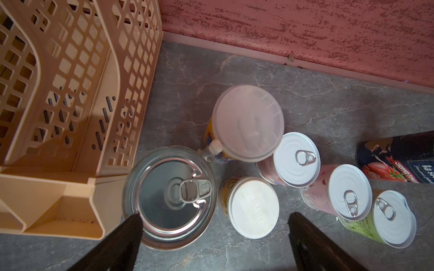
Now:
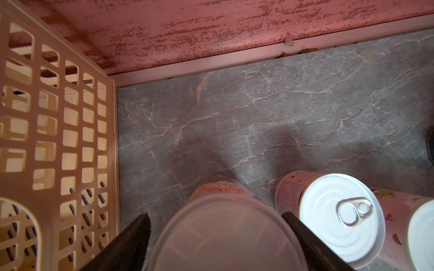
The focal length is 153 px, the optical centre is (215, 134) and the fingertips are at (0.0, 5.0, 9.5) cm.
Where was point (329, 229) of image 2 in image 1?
[289, 163]
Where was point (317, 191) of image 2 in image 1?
[287, 140]
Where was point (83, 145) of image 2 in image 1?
[142, 63]
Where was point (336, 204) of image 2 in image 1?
[296, 151]
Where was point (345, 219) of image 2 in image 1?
[299, 160]
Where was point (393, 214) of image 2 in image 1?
[326, 171]
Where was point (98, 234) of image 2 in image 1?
[132, 128]
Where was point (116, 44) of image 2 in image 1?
[177, 7]
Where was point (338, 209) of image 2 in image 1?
[297, 154]
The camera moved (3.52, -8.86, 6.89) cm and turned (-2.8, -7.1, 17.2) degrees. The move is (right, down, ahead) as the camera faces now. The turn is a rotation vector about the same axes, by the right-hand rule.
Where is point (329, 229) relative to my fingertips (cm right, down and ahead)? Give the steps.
Same point in image 1: (289, 163)
Lens distortion: small
With the camera's turn undone = (289, 163) rotated by (2.8, 7.1, -17.2) degrees = (318, 130)
Parallax in y = 130 - 229 = -99 px
Pixels from centre = 130 - 134 = -4 px
Depth = (focal length * move down - pixels from centre * move ahead) / parallax = (153 * (-8.86) - (-4) * 6.89) / (-99) = (-1355.58 - (-27.56)) / (-99) = -1328.02 / (-99) = 13.4 cm
Right of the camera ~ 10.1 cm
Down from the camera ~ 7.9 cm
From the fingertips = (right, down, depth) - fingertips = (10.1, 7.9, 13.4) - (0.0, 5.0, 9.5) = (10.1, 2.9, 3.9) cm
Between the fingers? no
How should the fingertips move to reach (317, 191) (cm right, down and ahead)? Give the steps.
Same point in image 1: (287, 140)
Lens distortion: small
With the camera's turn undone = (287, 140) rotated by (2.8, 7.1, -17.2) degrees = (309, 107)
Parallax in y = 107 - 191 = -84 px
Pixels from centre = 107 - 134 = -27 px
Depth = (focal length * move down - pixels from centre * move ahead) / parallax = (153 * (-8.86) - (-27) * 6.89) / (-84) = (-1355.58 - (-186.03)) / (-84) = -1169.55 / (-84) = 13.9 cm
Right of the camera ~ 9.3 cm
Down from the camera ~ 4.9 cm
From the fingertips = (right, down, depth) - fingertips = (9.3, 4.9, 13.9) - (0.0, 5.0, 9.5) = (9.3, -0.1, 4.4) cm
Between the fingers? no
